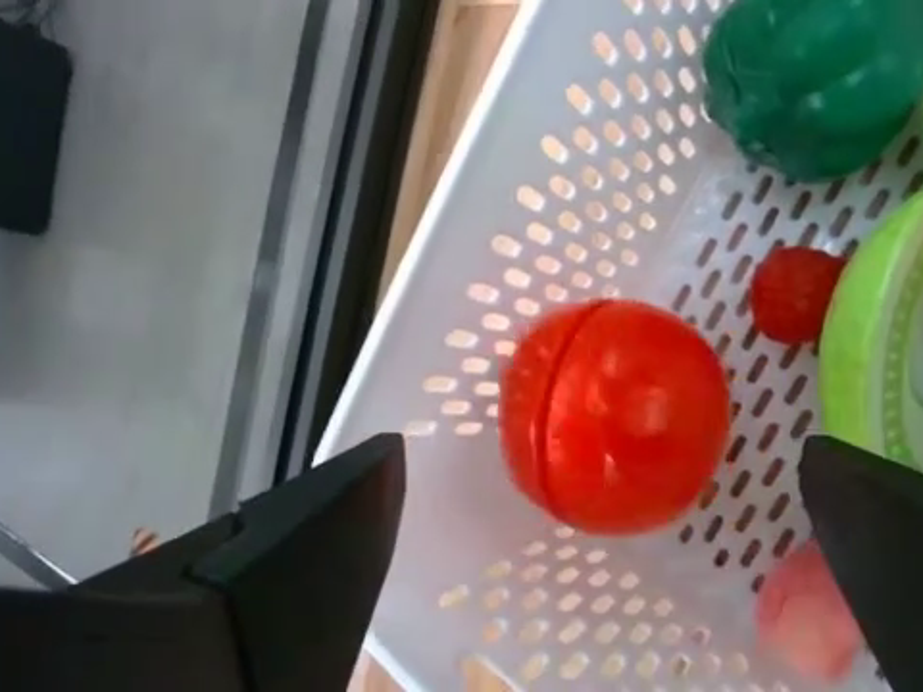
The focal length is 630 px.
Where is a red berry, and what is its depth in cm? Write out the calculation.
Pixel: (795, 281)
Edges: (774, 339), (806, 249)
Size in the image = sqrt((806 - 774)**2 + (339 - 249)**2) = 96 px
Actual size ~ 2.6 cm
Depth = focal length * actual size / size in the image = 630 * 2.6 / 96 = 17.1 cm
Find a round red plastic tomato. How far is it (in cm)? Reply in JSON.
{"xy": [627, 400], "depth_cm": 15.0}
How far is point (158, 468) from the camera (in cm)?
170.8
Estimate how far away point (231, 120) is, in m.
1.80
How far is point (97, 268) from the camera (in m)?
2.01
